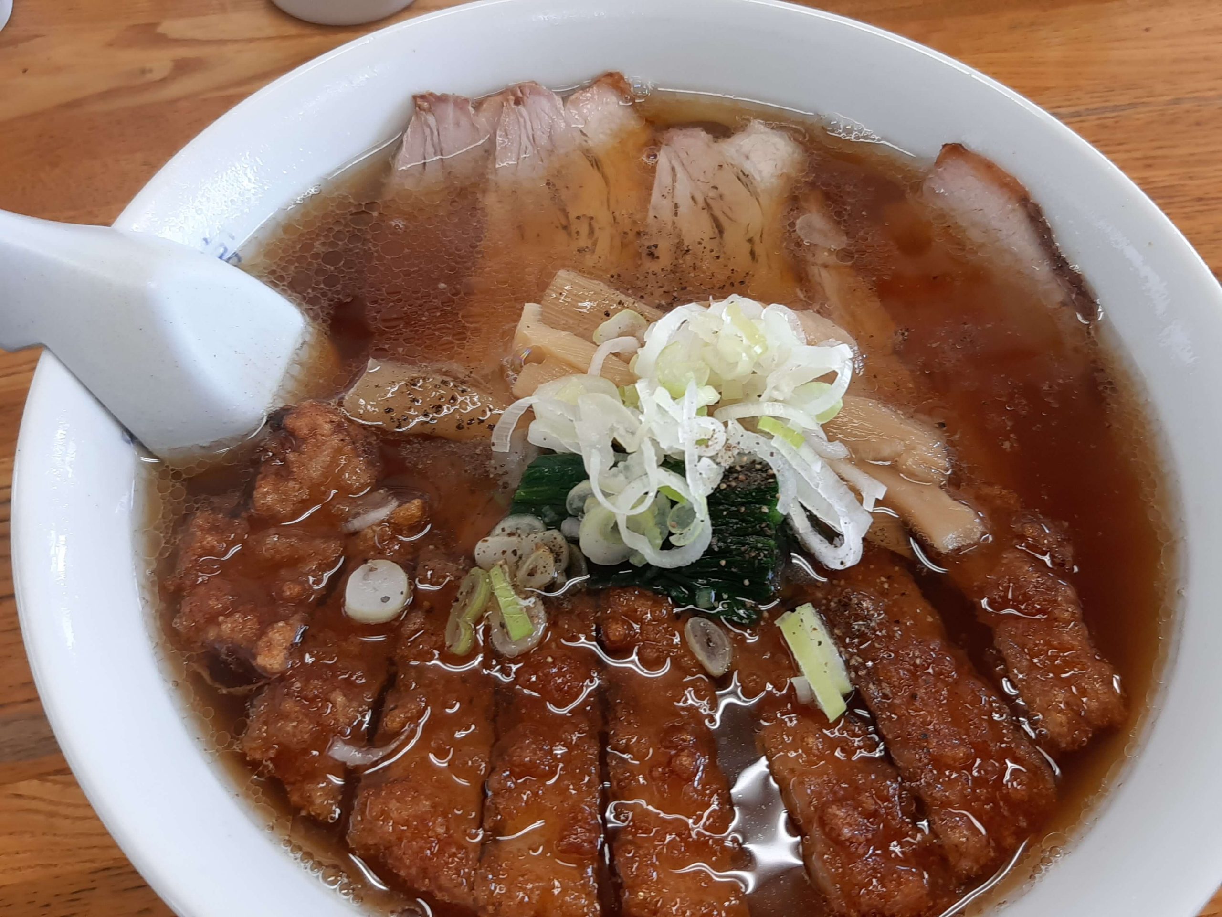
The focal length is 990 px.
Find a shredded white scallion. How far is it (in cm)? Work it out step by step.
Pixel: (705, 428)
Opposite edges: (500, 421), (881, 487)
Span in pixels = sqrt((881 - 500)^2 + (487 - 421)^2) = 387 px
Actual span: about 6.7 cm
Distance from the camera = focal length * actual span / span in pixels = 990 * 6.7 / 387 = 17.1 cm
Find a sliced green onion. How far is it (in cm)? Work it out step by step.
Pixel: (816, 658)
Opposite edges: (795, 609), (842, 713)
Span in pixels = sqrt((842 - 795)^2 + (713 - 609)^2) = 114 px
Actual span: about 1.9 cm
Distance from the camera = focal length * actual span / span in pixels = 990 * 1.9 / 114 = 16.5 cm
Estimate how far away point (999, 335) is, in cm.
20.8
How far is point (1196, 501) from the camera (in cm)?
17.9
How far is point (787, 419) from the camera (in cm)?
17.1
